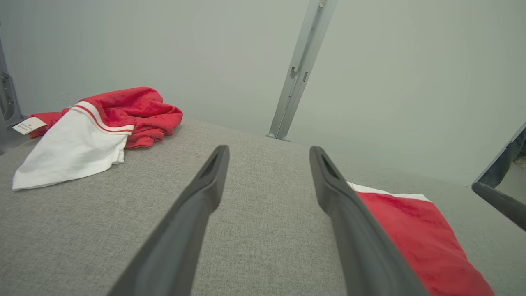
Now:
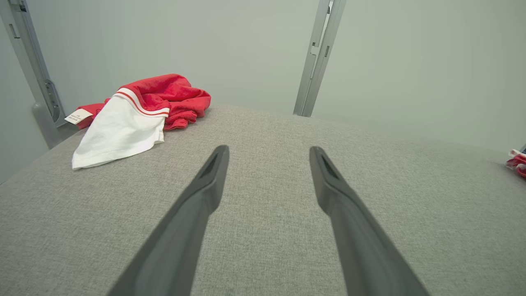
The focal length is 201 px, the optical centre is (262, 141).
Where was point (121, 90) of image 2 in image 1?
[80, 104]
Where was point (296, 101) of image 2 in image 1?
[272, 121]
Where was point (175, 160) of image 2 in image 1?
[134, 184]
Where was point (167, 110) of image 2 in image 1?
[132, 127]
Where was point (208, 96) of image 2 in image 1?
[179, 113]
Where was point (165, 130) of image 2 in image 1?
[126, 149]
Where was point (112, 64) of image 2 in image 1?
[81, 65]
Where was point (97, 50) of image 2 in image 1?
[65, 48]
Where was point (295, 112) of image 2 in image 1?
[270, 131]
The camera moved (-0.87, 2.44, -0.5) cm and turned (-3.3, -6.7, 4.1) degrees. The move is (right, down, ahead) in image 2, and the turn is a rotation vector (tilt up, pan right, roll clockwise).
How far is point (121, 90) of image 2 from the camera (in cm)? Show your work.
In image 1: (80, 104)
Lens distortion: too large to triangulate
Depth ≈ 28.0 cm
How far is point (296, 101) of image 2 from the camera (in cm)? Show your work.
In image 1: (272, 121)
Lens distortion: small
Without the rotation = (272, 121) rotated by (3.3, 6.7, -4.1) degrees = (294, 107)
Disparity in y = 107 - 101 = 6 px, too small to triangulate
Depth ≈ 76.9 cm
